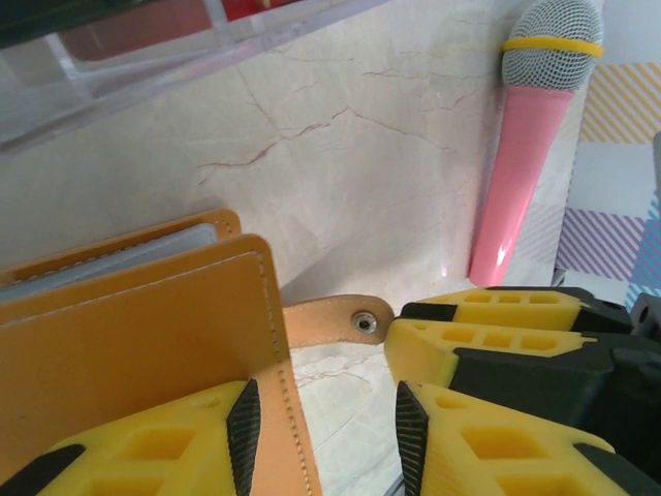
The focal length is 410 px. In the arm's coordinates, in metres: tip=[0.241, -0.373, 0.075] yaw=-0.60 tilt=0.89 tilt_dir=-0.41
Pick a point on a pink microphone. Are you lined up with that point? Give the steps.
Pink microphone: pixel (517, 176)
Where the gripper would land if lowered straight down: (287, 381)
Error right in the image: about 0.215 m
Error up in the image: about 0.027 m
Image right, in the arm's axes = (cos(yaw), sin(yaw)) = (cos(-0.60), sin(-0.60)) = (0.825, -0.565)
Image up, in the arm's axes = (-sin(yaw), cos(yaw)) = (0.565, 0.825)
Move = error right * image right + error up * image up = 0.215 * (0.825, -0.565) + 0.027 * (0.565, 0.825) = (0.193, -0.099) m
Goal = tip + move = (0.241, -0.373) + (0.193, -0.099) = (0.434, -0.472) m
Distance to move = sqrt(0.193^2 + (-0.099)^2) = 0.217 m
Lined up (within 0.02 m)? 0.217 >= 0.02, so no
